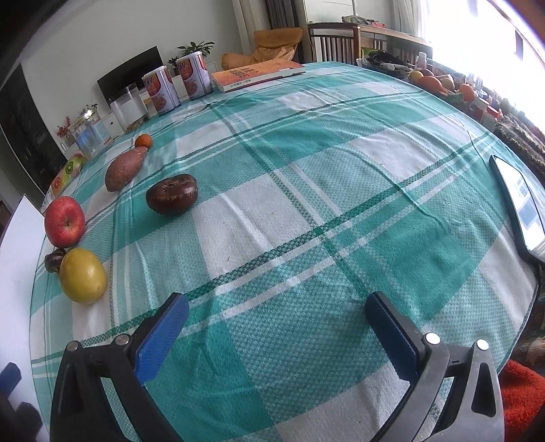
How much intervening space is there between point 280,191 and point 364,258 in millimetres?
86

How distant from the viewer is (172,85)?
0.357 m

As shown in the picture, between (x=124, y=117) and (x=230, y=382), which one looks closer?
(x=230, y=382)

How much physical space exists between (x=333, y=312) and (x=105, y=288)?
185 millimetres

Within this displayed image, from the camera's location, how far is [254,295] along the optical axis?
122 mm

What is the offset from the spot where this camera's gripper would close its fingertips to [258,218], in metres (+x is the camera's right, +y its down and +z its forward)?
(-0.014, -0.049, 0.028)

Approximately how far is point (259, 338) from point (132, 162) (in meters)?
0.266

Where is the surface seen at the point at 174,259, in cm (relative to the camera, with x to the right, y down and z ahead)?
(-7.7, 1.9, 14.5)

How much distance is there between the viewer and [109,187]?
20.2 cm

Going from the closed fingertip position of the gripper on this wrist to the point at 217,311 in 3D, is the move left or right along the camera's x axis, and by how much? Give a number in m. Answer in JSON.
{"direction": "left", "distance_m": 0.037}

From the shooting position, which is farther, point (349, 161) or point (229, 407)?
point (349, 161)

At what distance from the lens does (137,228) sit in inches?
6.84

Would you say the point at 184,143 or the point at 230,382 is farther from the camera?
the point at 184,143

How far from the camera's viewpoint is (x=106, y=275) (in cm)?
14.6

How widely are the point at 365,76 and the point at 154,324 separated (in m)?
0.564

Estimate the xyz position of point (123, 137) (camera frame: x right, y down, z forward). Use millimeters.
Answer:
(-376, -237, 373)

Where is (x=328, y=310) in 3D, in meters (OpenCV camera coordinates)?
(0.029, 0.043, 0.109)

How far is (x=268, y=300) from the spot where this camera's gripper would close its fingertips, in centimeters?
1.2

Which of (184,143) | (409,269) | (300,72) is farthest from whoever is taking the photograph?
(300,72)

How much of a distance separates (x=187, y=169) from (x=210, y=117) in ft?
0.470

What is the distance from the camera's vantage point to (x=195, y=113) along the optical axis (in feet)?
1.079

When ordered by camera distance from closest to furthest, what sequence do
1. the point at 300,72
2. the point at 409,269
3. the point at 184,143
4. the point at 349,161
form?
1. the point at 409,269
2. the point at 349,161
3. the point at 184,143
4. the point at 300,72

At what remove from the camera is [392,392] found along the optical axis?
0.245 ft

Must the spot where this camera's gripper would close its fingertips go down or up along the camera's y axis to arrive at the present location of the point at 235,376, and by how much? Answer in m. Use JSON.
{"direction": "down", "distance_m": 0.042}

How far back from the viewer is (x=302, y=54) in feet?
5.534

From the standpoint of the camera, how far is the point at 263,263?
0.133 m

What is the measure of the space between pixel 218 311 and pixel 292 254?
59mm
